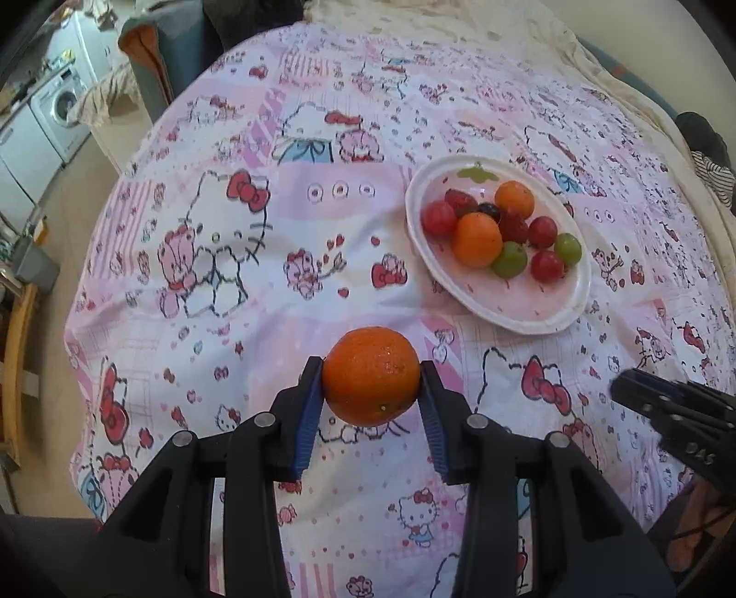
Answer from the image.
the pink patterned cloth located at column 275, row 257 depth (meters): 0.213
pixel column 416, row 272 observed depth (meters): 0.211
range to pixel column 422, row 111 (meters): 0.318
